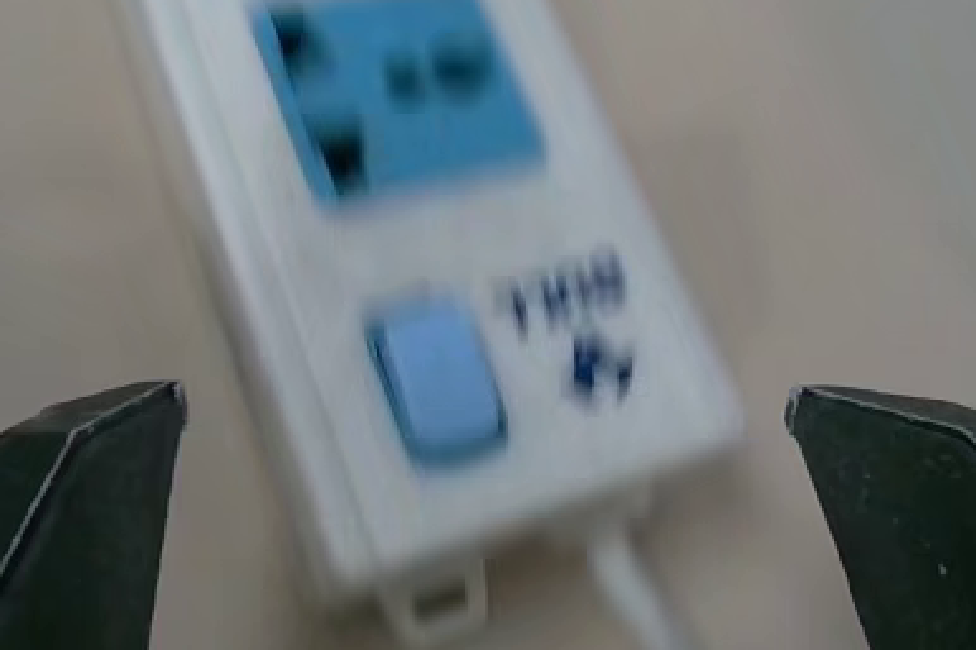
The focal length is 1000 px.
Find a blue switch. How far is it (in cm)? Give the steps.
Pixel: (436, 380)
Edge pixels: (409, 296), (467, 458)
Span in the image = sqrt((467 - 409)^2 + (458 - 296)^2) = 172 px
Physical span ≈ 2.5 cm
Distance = focal length * physical span / span in the image = 1000 * 2.5 / 172 = 14.5 cm
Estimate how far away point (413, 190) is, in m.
0.152
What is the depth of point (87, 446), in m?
0.077
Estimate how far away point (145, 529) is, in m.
0.092
